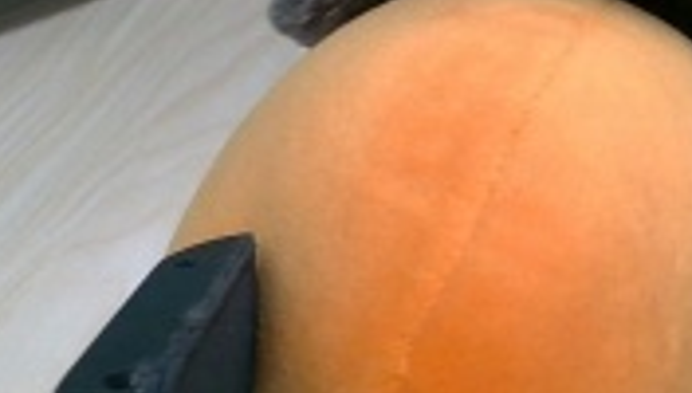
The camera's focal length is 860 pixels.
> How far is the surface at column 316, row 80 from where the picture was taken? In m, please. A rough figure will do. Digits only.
0.11
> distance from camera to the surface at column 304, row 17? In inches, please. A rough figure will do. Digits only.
6
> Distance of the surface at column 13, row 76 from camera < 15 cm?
No
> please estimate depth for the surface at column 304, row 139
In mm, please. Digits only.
105
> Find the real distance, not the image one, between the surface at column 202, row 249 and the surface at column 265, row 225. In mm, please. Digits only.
9
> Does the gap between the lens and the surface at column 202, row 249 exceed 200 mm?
No
